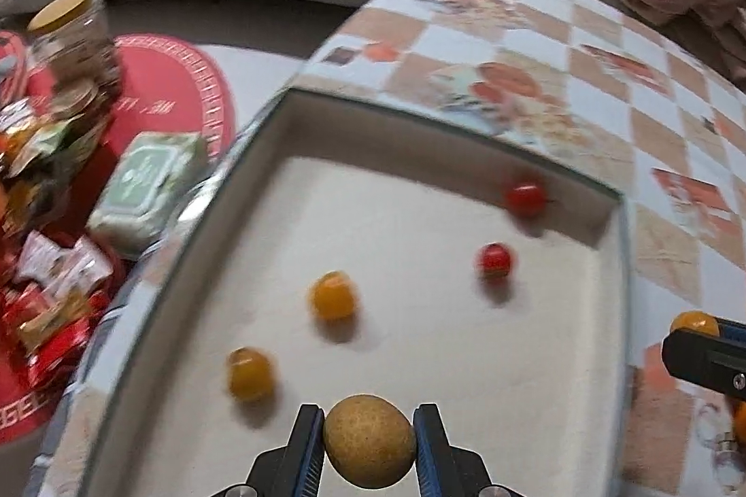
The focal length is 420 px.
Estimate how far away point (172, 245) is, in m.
0.213
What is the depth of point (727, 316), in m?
0.224
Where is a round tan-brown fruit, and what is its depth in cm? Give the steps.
Position in the image: (366, 434)
Edge pixels: (336, 404), (400, 478)
Apparent span = sqrt((400 - 336)^2 + (478 - 404)^2) = 98 px
True span: about 2.7 cm
Distance from the camera = focal length * true span / apparent span = 420 * 2.7 / 98 = 11.6 cm
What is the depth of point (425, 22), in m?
0.315
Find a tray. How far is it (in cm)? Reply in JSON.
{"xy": [390, 198], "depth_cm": 23.0}
